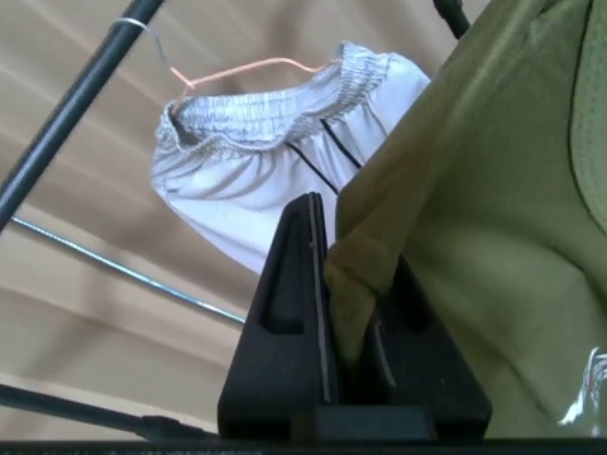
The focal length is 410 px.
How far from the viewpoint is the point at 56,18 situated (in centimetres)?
50.6

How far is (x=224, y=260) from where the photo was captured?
76.4 cm

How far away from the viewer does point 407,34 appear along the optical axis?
2.772 feet

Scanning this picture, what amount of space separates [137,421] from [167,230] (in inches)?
11.64

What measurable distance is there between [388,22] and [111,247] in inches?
26.01

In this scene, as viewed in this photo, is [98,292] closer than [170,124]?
No

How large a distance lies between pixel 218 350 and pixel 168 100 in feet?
1.611

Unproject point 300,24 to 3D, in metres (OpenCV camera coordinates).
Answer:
(-0.007, -0.349, 0.704)

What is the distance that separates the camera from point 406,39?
33.38 inches

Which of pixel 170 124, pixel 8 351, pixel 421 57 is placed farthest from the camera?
pixel 421 57

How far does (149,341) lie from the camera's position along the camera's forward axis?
2.452 feet

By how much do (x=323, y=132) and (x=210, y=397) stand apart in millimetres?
692

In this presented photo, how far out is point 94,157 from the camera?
1.912 ft

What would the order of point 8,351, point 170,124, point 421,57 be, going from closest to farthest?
point 170,124
point 8,351
point 421,57

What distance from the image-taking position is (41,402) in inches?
16.56

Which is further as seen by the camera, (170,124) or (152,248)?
(152,248)

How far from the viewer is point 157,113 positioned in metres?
0.614

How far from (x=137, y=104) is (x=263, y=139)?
0.283m

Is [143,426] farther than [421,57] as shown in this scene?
No

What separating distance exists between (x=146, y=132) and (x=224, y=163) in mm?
236

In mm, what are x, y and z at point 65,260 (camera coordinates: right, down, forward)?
(-350, 49, 592)

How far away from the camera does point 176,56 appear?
60.4 centimetres

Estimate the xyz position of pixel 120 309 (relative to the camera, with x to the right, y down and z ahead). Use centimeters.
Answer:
(-30.4, 13.5, 67.3)
